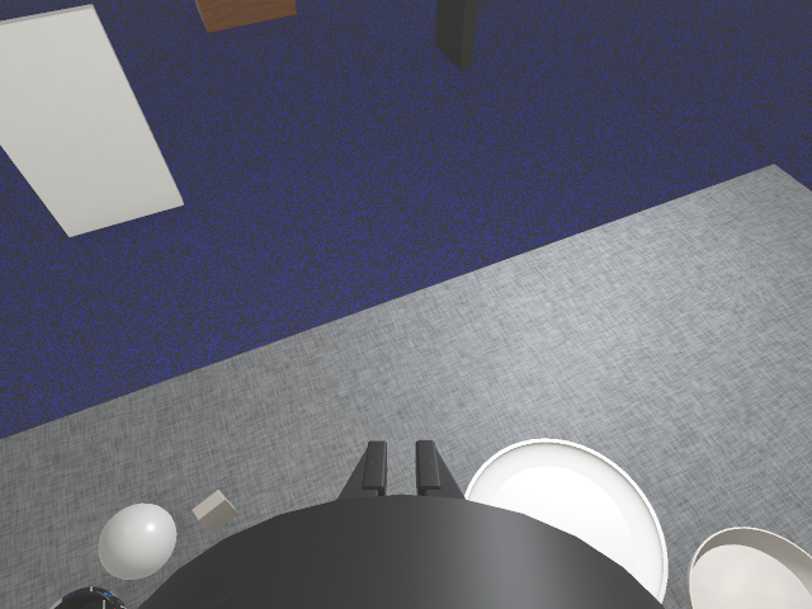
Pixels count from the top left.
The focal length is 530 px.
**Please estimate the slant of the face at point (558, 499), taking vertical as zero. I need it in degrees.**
90 degrees.

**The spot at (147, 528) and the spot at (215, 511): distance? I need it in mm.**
59 mm.

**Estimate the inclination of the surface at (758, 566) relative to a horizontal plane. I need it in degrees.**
0 degrees.

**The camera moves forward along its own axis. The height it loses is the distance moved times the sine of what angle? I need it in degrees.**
53 degrees.

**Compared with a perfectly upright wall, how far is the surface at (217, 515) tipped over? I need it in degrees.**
0 degrees.

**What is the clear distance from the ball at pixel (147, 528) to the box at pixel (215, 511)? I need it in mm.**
23 mm.

